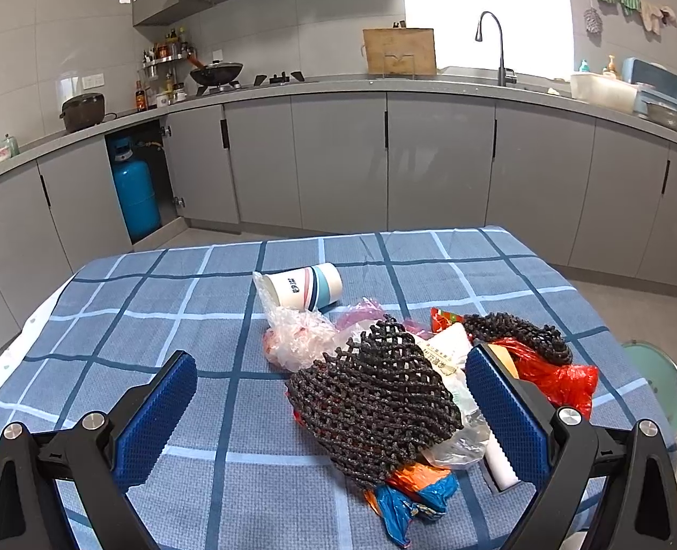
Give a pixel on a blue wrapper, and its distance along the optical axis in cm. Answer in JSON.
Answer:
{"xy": [413, 500], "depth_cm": 20.4}

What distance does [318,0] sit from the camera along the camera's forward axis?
143.2 cm

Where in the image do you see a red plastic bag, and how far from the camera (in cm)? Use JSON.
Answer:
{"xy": [555, 377], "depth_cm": 25.7}

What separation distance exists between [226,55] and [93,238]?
147.6cm

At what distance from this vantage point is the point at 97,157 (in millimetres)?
1217

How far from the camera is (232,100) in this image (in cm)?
137.8

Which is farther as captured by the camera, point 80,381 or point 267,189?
point 267,189

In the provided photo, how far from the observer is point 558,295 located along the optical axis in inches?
16.83

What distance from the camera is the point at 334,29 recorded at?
1.515m

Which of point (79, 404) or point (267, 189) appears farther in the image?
point (267, 189)

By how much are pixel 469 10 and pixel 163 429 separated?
1982mm

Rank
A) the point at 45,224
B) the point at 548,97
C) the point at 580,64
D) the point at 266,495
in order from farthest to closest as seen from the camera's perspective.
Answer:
the point at 580,64 → the point at 45,224 → the point at 548,97 → the point at 266,495

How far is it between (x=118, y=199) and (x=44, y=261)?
20.65 inches

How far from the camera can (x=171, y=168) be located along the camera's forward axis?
5.680 ft

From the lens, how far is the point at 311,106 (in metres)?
1.276

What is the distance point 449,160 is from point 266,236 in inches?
40.24

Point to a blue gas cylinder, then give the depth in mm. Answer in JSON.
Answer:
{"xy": [135, 190], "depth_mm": 1588}

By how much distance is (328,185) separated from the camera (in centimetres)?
145.3

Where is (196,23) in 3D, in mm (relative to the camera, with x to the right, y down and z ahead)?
(-1004, -1789, 1696)

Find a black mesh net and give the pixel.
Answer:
(375, 404)

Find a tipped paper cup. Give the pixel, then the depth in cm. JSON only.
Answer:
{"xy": [303, 286], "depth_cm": 39.8}

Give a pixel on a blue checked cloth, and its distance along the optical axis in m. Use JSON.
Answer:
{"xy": [161, 334], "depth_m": 0.402}

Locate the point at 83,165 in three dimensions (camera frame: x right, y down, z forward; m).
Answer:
(-1.202, -0.502, 1.156)
